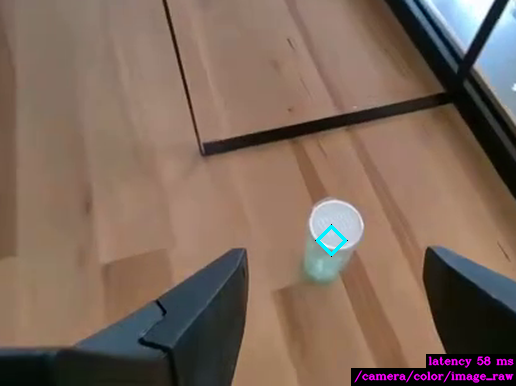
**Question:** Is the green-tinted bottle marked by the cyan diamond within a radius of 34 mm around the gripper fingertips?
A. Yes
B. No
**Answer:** B.

